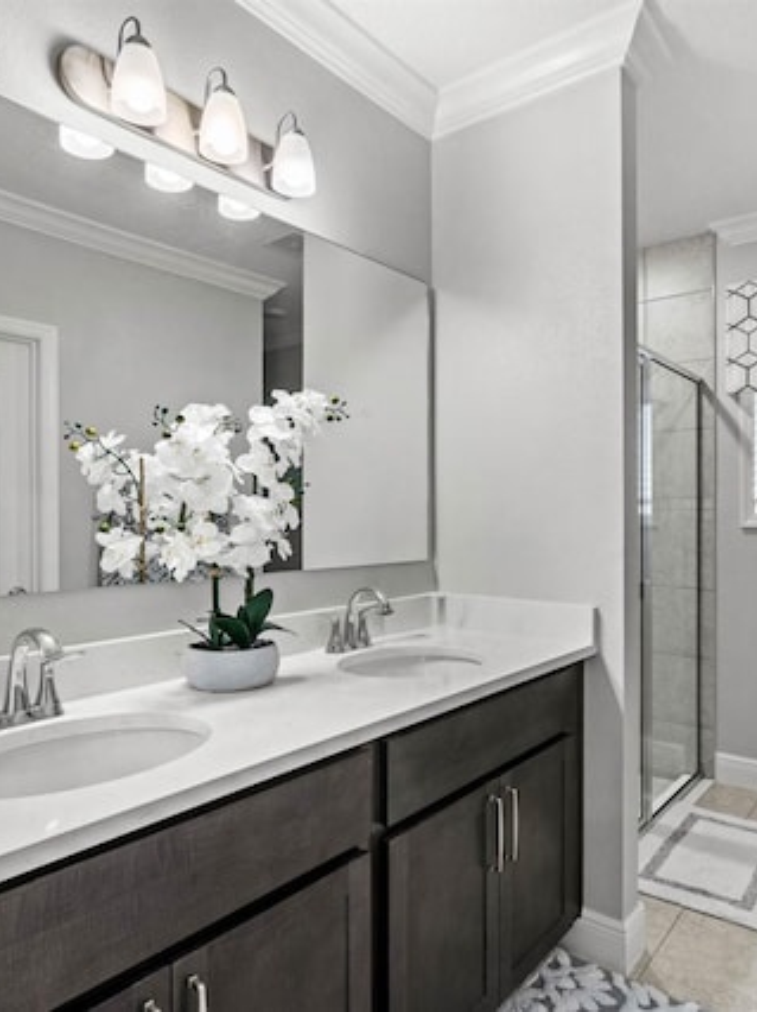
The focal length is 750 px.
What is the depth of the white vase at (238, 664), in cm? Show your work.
Edges: (184, 670), (279, 667)
Physical size ≈ 19.3 cm
Size in the image = sqrt((279 - 184)^2 + (670 - 667)^2) = 95 px
Distance from the camera = focal length * physical size / size in the image = 750 * 19.3 / 95 = 152.4 cm
